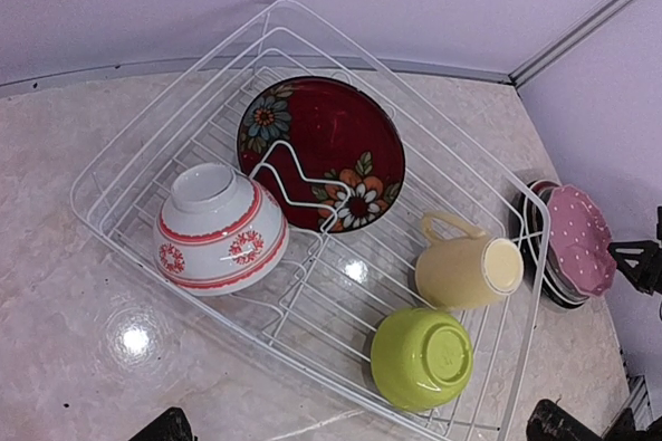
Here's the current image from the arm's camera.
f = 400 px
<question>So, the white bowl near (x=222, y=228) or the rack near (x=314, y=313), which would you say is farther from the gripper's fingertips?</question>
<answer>the rack</answer>
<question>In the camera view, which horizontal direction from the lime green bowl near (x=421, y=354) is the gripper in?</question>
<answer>left</answer>
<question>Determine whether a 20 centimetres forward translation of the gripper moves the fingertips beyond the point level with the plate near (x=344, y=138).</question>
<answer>no</answer>
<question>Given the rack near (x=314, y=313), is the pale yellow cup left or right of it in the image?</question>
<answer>right</answer>
